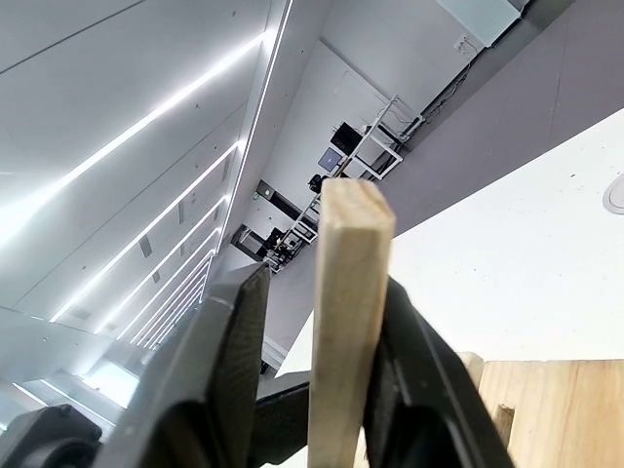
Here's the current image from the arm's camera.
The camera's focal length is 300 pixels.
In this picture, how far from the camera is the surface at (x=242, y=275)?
7.0 centimeters

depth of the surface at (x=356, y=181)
6.7 centimeters

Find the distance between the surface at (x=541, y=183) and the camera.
33.3 centimeters

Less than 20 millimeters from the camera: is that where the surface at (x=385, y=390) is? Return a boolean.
False

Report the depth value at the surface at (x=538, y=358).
21.4 centimeters

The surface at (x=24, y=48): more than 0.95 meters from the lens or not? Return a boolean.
True

